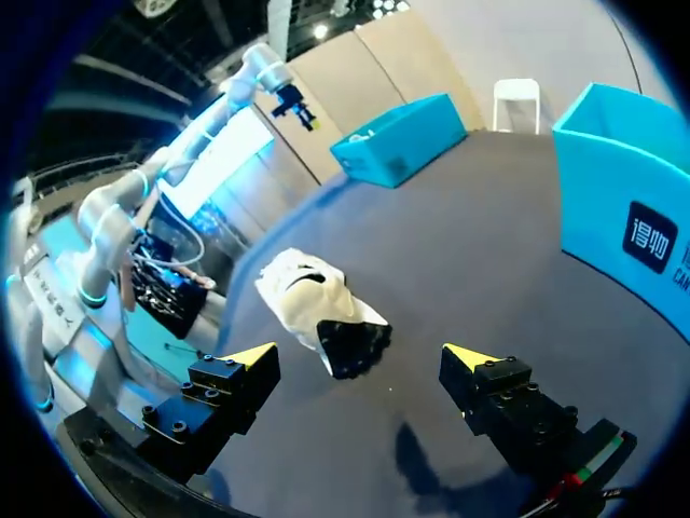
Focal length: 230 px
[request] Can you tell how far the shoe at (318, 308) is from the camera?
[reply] The distance from the camera to the shoe at (318, 308) is 20.8 cm.
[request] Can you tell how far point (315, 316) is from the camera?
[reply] The distance from the camera to point (315, 316) is 20.7 cm.
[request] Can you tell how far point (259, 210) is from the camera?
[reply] The distance from the camera to point (259, 210) is 205.5 cm.
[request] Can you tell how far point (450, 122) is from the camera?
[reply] The distance from the camera to point (450, 122) is 49.0 cm.
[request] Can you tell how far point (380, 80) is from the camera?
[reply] The distance from the camera to point (380, 80) is 188.4 cm.
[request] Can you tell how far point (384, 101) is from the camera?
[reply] The distance from the camera to point (384, 101) is 202.9 cm.
